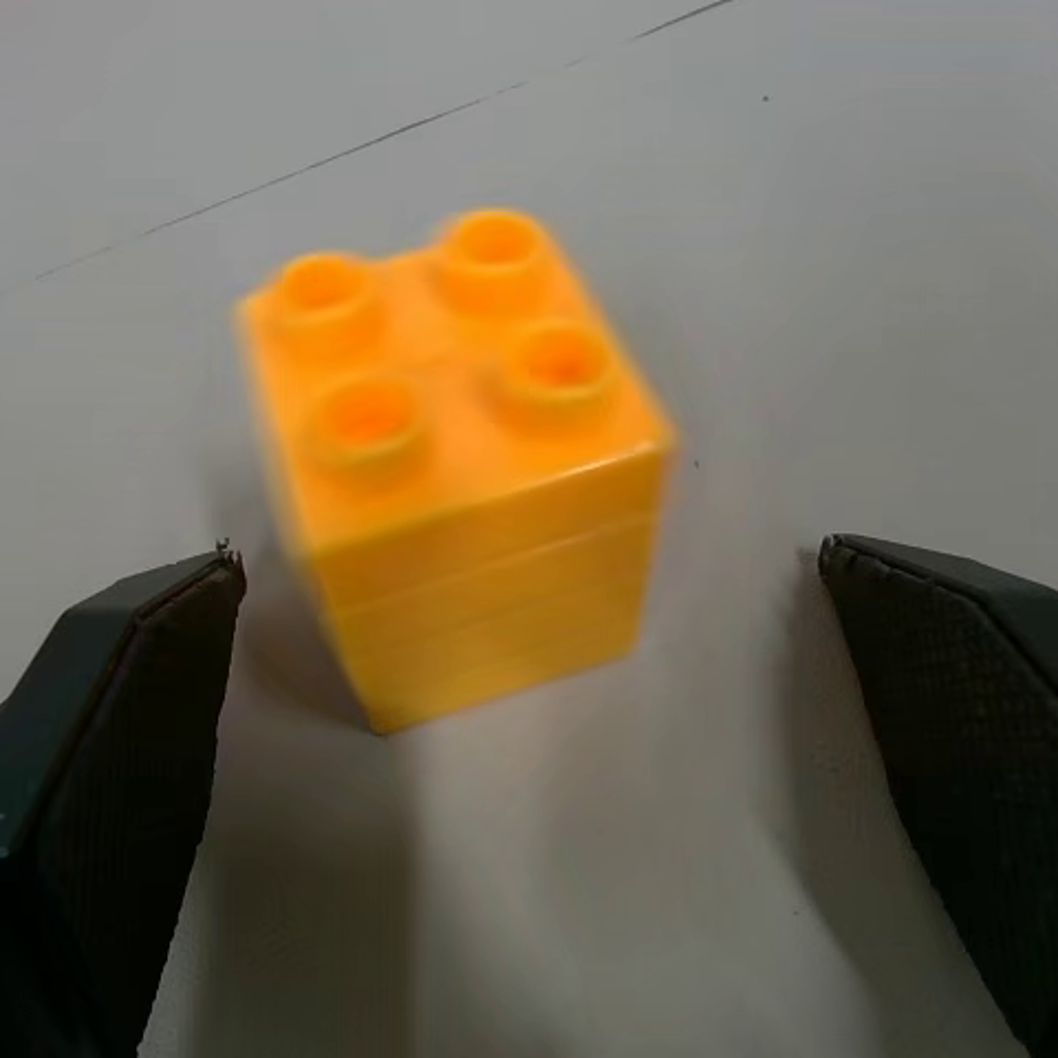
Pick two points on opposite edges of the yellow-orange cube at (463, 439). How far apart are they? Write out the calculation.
Physical span ~ 4.7 cm
Edges: (401, 254), (544, 681)
Span in pixels = sqrt((544 - 401)**2 + (681 - 254)**2) = 450 px
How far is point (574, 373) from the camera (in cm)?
7.7
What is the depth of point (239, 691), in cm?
9.8
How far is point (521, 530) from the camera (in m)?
0.08
